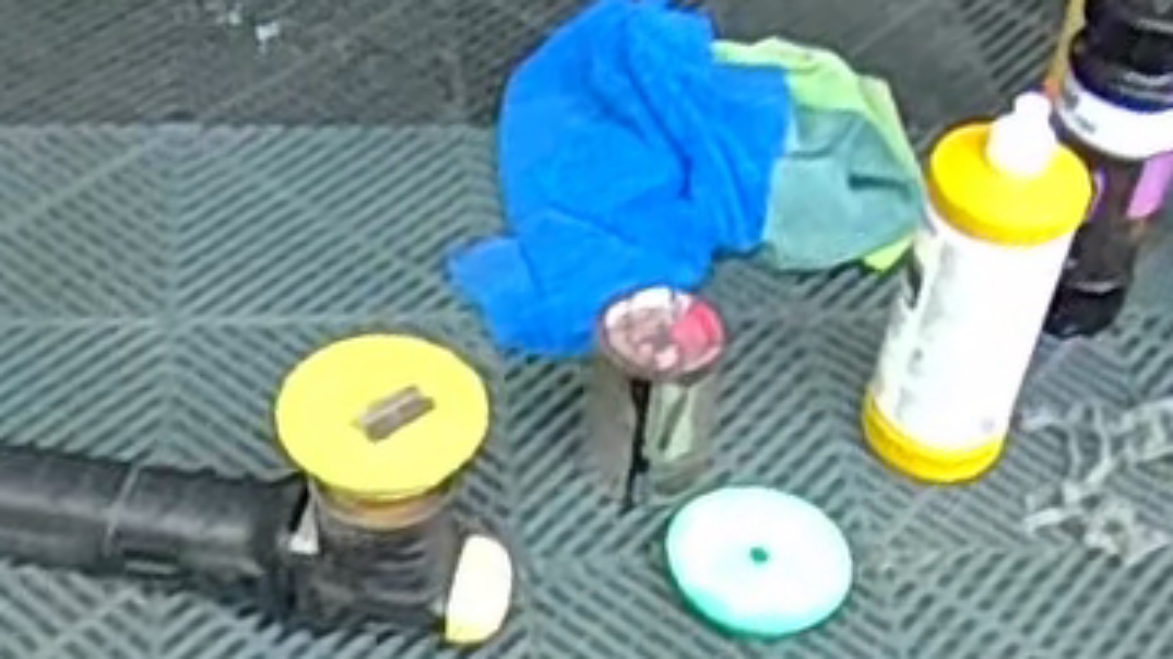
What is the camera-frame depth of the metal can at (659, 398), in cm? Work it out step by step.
Opposite edges: (654, 287), (678, 475)
Physical size across the view ~ 10.7 cm
Size in pixels = sqrt((678 - 654)**2 + (475 - 287)**2) = 190 px
Focal length ~ 1980 px
Depth = focal length * physical size / size in pixels = 1980 * 10.7 / 190 = 111.5 cm
